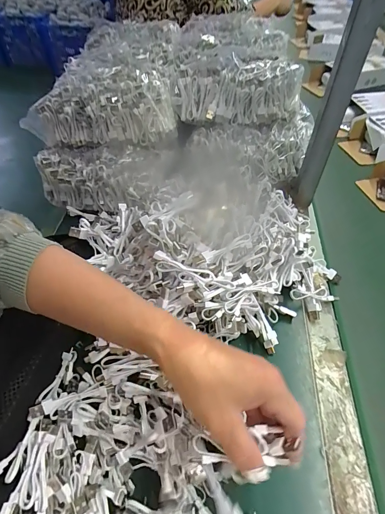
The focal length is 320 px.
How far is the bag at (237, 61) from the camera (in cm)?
64.1
